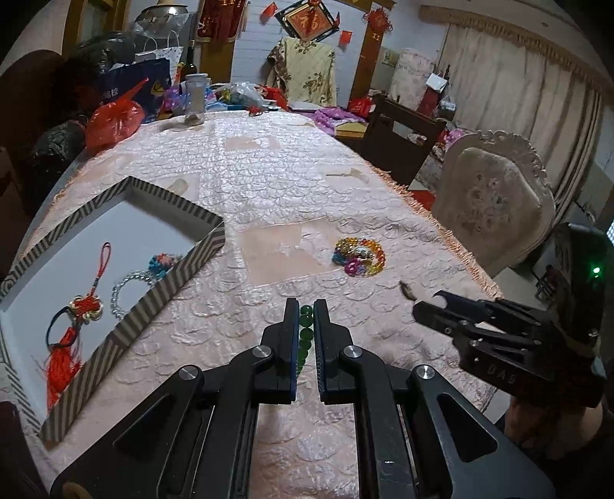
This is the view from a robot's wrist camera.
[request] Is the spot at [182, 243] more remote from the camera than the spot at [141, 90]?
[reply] No.
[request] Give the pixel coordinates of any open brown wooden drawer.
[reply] Can't see any open brown wooden drawer.
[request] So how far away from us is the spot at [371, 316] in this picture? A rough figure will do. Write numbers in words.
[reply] Two hundred forty-nine millimetres.
